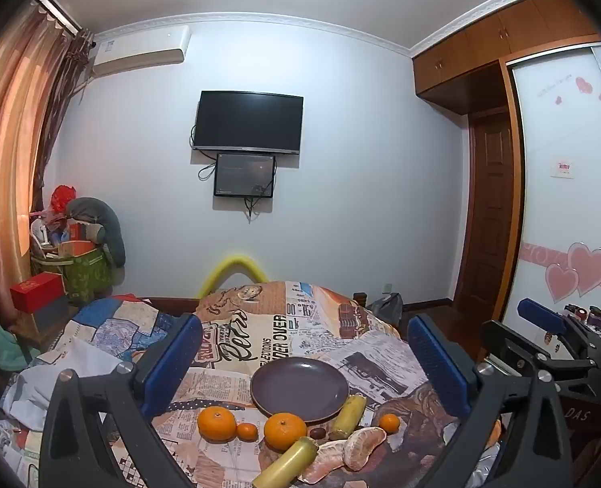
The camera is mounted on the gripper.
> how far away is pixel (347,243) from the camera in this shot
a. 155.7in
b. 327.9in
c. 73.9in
c. 73.9in
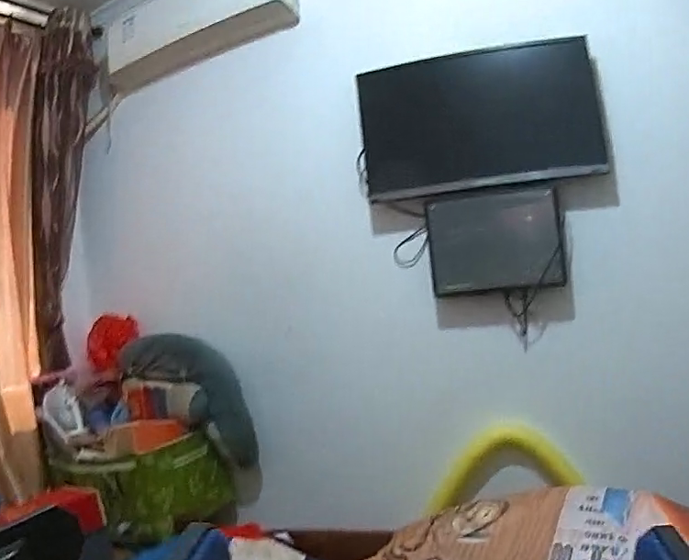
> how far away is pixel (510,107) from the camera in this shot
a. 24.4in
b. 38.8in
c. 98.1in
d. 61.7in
d. 61.7in
